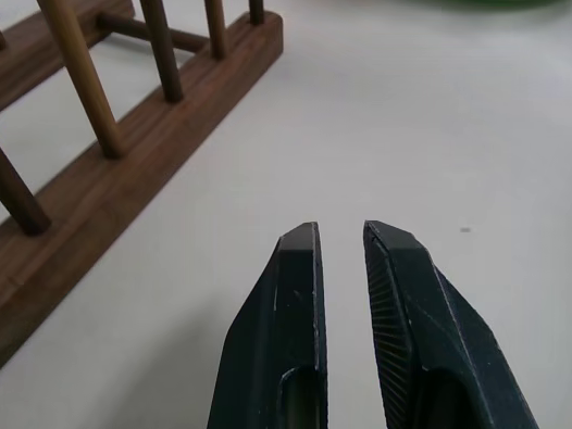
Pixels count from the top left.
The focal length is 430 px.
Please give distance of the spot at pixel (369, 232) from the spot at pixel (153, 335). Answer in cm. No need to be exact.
9 cm
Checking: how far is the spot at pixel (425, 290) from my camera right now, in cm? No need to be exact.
7 cm
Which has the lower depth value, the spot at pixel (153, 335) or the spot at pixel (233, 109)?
the spot at pixel (153, 335)
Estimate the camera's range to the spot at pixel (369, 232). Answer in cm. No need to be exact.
10 cm
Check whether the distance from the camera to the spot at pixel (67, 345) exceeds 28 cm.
no
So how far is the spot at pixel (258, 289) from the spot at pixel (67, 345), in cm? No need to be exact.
10 cm
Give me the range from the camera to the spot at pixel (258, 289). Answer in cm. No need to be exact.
8 cm
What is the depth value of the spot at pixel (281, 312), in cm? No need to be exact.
7 cm
